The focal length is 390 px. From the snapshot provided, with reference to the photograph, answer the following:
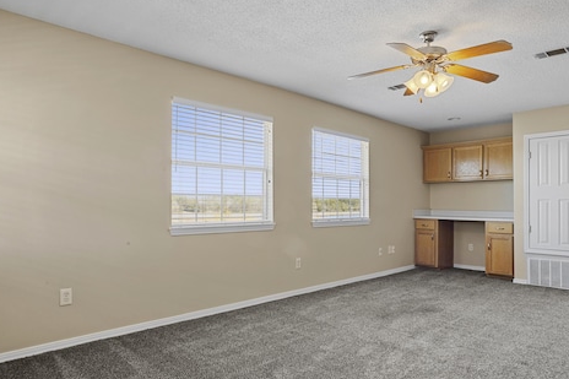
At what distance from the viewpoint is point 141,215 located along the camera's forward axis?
12.1 feet

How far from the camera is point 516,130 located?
5.54 metres

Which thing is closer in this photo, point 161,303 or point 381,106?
point 161,303

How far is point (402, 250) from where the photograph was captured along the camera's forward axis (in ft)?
21.4

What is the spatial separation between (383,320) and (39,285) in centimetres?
295

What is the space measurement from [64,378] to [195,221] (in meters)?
1.77

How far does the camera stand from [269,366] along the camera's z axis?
108 inches

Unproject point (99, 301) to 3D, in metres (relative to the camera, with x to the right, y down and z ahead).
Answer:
(-1.54, 0.94, 3.40)

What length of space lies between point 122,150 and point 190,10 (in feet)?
4.48

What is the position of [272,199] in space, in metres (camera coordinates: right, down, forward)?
(-0.13, 0.12, 4.67)

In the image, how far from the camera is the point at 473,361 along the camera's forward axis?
2.72 meters

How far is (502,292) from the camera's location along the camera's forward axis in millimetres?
4820

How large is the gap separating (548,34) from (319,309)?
3.29 meters

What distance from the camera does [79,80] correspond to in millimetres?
3393

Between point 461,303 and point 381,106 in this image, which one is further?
point 381,106

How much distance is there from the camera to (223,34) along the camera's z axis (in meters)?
3.35

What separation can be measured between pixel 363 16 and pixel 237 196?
2.29 m

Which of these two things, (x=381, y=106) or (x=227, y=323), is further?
(x=381, y=106)

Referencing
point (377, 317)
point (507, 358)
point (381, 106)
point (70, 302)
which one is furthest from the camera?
point (381, 106)

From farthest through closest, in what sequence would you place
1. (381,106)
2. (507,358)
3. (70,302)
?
1. (381,106)
2. (70,302)
3. (507,358)

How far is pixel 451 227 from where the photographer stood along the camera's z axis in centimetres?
688

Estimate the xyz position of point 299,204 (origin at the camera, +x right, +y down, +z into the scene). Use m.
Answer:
(0.21, 0.19, 4.98)

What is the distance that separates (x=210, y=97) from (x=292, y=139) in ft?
3.89
